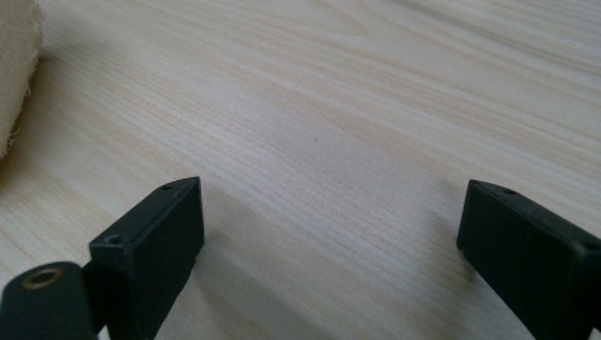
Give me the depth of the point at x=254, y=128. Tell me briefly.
The point at x=254, y=128 appears at a camera distance of 0.12 meters.
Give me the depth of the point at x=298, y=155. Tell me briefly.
The point at x=298, y=155 appears at a camera distance of 0.12 meters.
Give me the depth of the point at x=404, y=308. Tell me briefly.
The point at x=404, y=308 appears at a camera distance of 0.09 meters.
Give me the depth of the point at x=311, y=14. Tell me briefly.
The point at x=311, y=14 appears at a camera distance of 0.16 meters.
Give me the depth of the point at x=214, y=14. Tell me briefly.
The point at x=214, y=14 appears at a camera distance of 0.16 meters.
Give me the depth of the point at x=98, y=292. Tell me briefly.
The point at x=98, y=292 appears at a camera distance of 0.06 meters.
